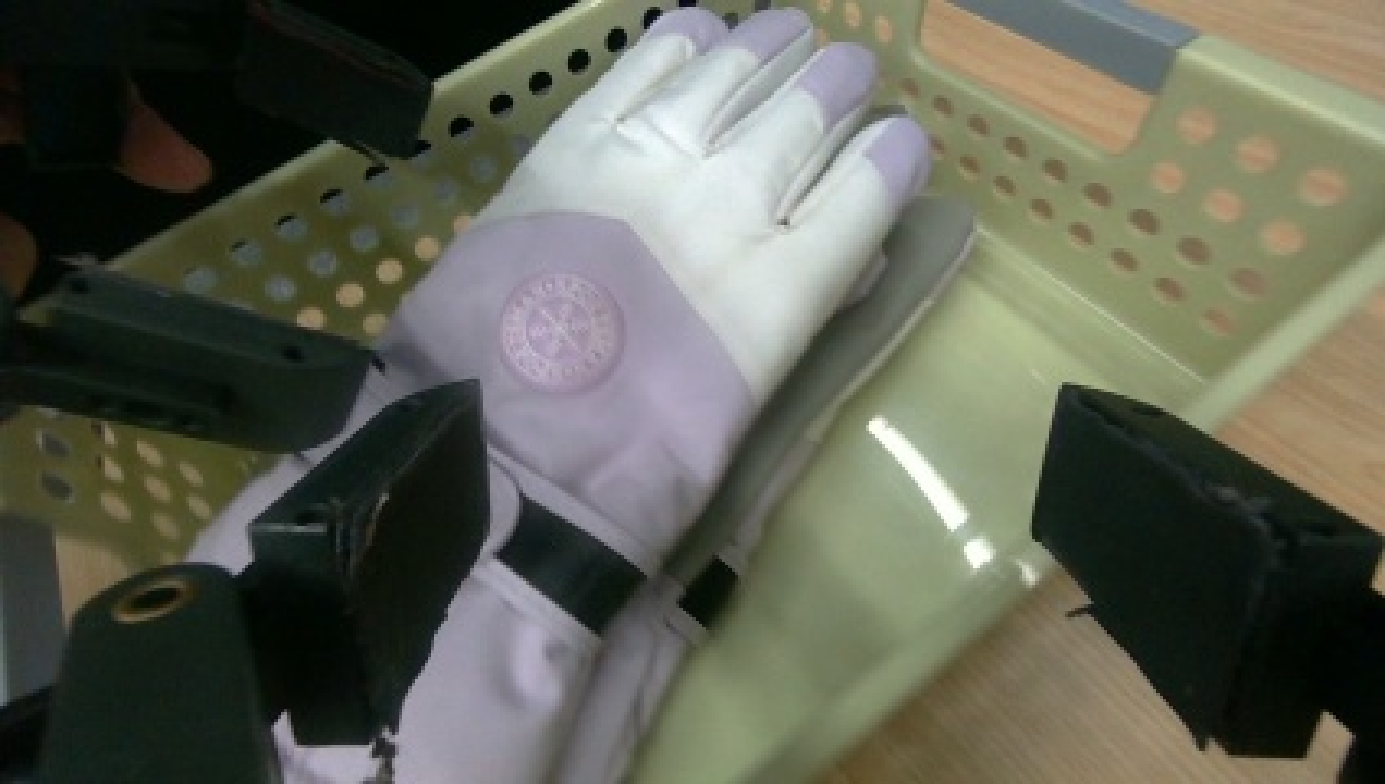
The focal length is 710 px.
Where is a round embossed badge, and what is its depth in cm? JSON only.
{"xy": [560, 318], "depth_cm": 17.3}
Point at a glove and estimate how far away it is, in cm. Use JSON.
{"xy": [638, 285], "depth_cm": 17.8}
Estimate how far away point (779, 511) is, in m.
0.208
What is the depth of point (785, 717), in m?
0.179
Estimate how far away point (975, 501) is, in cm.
19.9
